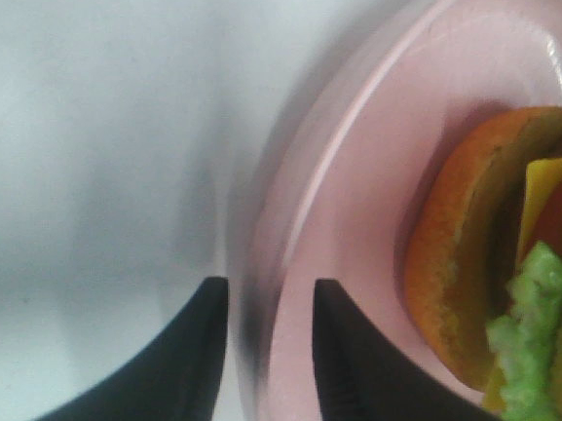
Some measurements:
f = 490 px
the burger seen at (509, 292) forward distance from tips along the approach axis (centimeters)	1.4
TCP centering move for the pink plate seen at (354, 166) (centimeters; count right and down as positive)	[+2.4, -2.7]
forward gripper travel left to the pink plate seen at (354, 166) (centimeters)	3.5
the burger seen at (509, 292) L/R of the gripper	right
